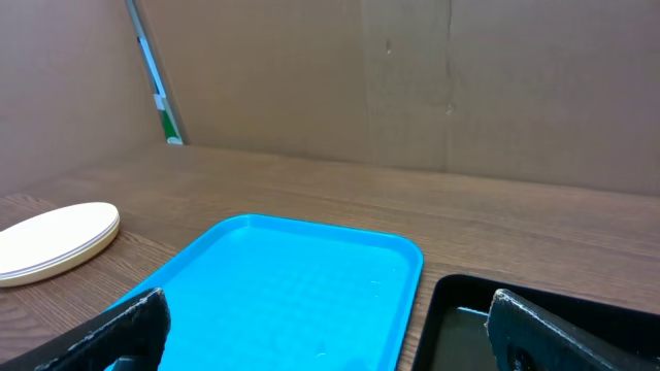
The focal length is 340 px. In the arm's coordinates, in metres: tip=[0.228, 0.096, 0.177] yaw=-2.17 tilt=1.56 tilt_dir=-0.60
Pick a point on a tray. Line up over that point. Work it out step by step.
Tray: at (258, 278)
Where the gripper would land: below the image
Error right in the image: about -0.101 m
Error up in the image: about 0.239 m
Image right, in the arm's axes = (cos(yaw), sin(yaw)) = (cos(-2.17), sin(-2.17)) = (-0.564, -0.826)
Image up, in the arm's axes = (-sin(yaw), cos(yaw)) = (0.826, -0.564)
Move = error right * image right + error up * image up = -0.101 * (-0.564, -0.826) + 0.239 * (0.826, -0.564) = (0.254, -0.051) m
Target = tip + move = (0.228, 0.096) + (0.254, -0.051) = (0.482, 0.045) m
Length of the move = sqrt(0.254^2 + (-0.051)^2) = 0.259 m
Already lined up (within 0.02 m)? 0.259 >= 0.02, so no
